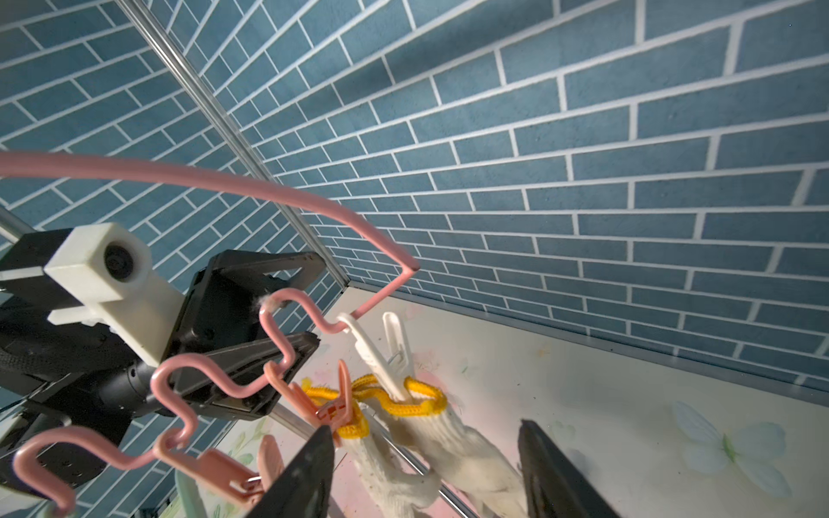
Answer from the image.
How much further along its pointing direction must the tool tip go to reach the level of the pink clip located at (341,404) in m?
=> Only counting the approach direction, the pink clip located at (341,404) is forward of the fingertip plane by 0.061 metres.
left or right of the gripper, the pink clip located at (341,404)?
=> With the gripper as reference, the pink clip located at (341,404) sits to the left.
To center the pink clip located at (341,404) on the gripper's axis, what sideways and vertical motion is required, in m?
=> The sideways and vertical offset from the gripper's axis to the pink clip located at (341,404) is 0.048 metres to the left and 0.061 metres down.
